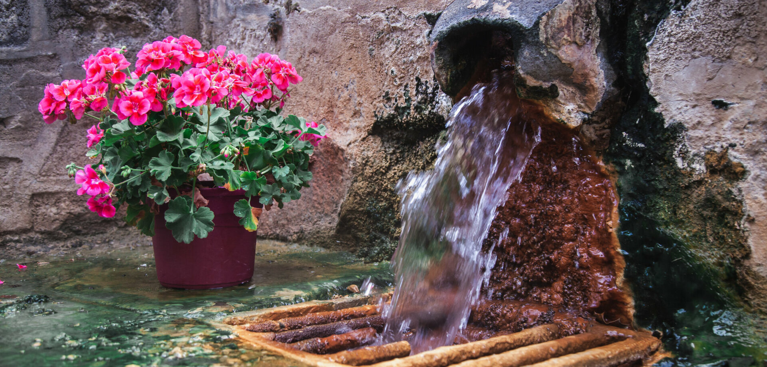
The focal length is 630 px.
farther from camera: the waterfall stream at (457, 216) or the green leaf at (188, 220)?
waterfall stream
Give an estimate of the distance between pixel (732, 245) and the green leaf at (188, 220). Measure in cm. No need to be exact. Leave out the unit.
69
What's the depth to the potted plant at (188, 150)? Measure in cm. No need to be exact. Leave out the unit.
88
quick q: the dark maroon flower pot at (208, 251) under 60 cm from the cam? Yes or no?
No.
